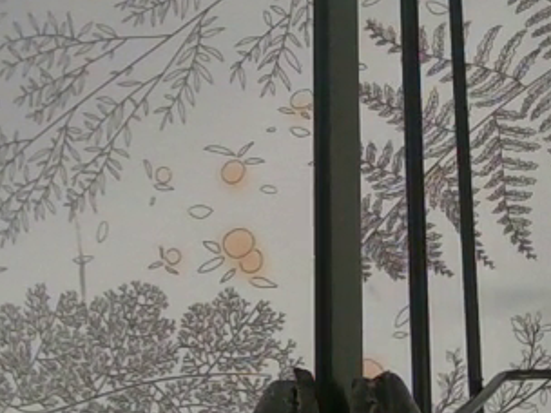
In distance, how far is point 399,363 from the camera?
243 mm

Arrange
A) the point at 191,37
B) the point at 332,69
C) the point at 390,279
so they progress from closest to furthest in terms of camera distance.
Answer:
the point at 332,69, the point at 390,279, the point at 191,37

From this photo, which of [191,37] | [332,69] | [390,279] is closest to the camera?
[332,69]

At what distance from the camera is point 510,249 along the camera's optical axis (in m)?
0.235

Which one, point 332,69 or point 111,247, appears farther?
point 111,247

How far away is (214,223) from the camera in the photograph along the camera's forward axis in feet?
0.883

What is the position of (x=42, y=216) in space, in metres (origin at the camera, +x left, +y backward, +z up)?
(0.085, -0.293, -0.003)

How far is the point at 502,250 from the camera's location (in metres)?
0.236

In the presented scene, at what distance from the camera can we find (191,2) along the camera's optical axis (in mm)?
281

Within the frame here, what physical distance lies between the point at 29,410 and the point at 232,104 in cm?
12.9

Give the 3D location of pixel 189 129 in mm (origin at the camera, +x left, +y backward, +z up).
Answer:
(30, -276, 27)

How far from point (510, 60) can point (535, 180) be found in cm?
3.9

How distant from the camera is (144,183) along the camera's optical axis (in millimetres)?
280

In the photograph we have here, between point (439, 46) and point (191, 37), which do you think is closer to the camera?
point (439, 46)

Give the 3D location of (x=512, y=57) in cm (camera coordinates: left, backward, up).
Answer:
(-7.4, -24.0, 4.7)

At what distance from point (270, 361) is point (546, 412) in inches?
3.37

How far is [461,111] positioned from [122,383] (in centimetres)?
14.5

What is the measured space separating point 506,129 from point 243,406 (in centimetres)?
12.1

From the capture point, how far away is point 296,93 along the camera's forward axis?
26.3cm

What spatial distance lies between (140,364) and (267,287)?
52mm

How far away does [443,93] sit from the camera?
246 millimetres

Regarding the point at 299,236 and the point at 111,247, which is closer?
the point at 299,236

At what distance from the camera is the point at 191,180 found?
274 mm
